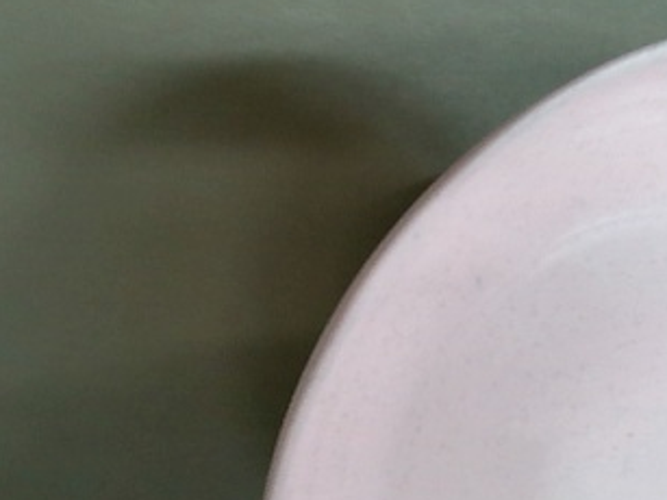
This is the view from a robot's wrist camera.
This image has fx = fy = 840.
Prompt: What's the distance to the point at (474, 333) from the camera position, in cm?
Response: Roughly 16.9 cm from the viewpoint.

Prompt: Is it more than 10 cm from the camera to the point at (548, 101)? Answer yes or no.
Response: Yes

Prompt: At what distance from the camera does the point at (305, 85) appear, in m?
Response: 0.243 m from the camera.

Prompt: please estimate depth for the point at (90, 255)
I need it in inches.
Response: The point at (90, 255) sits about 9.1 in away.

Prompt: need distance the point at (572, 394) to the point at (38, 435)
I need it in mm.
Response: Around 149 mm.

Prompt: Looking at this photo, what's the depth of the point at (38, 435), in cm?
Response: Somewhere near 23.7 cm.

